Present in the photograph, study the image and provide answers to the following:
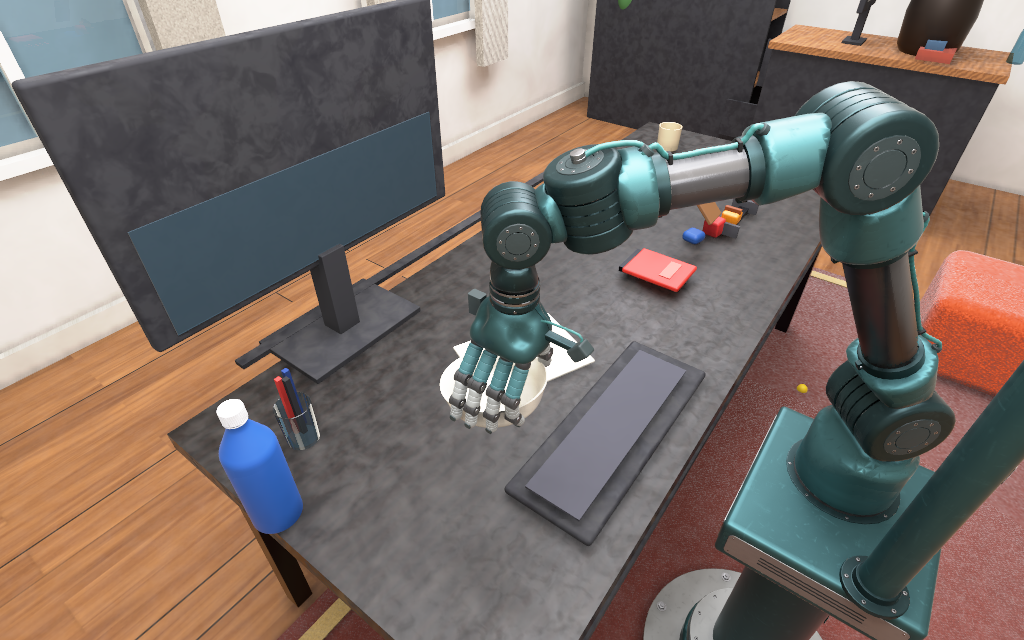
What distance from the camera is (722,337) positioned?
1342 mm

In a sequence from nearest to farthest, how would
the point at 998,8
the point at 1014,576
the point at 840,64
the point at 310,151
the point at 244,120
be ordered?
1. the point at 244,120
2. the point at 310,151
3. the point at 1014,576
4. the point at 840,64
5. the point at 998,8

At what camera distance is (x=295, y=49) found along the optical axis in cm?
98.3

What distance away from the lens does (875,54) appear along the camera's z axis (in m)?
2.89

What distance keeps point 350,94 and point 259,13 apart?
185.4cm

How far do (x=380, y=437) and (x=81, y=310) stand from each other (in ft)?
6.66

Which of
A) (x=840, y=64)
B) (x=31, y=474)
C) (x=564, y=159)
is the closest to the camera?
(x=564, y=159)

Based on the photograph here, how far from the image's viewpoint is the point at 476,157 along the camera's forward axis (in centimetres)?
396.7

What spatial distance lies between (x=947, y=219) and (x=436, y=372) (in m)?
3.47

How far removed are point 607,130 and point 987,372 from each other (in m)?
2.99

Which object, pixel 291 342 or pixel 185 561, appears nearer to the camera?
pixel 291 342

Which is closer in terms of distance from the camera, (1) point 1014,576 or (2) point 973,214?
(1) point 1014,576

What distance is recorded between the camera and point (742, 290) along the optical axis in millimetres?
1490

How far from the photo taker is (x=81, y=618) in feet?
5.08

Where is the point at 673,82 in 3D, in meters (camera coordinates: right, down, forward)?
(1.157, -1.702, 4.036)

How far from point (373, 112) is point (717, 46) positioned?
3.36 meters

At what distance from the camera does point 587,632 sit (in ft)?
2.84

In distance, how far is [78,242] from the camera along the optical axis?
2.27 metres

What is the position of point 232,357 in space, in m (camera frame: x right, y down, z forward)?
(-1.173, 0.157, 2.365)

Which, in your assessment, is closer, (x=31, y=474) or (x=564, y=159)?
(x=564, y=159)

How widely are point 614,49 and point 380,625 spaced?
13.948ft

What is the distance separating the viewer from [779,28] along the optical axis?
378.6cm

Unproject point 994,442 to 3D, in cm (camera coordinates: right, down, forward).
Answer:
(50.3, 12.8, 58.7)
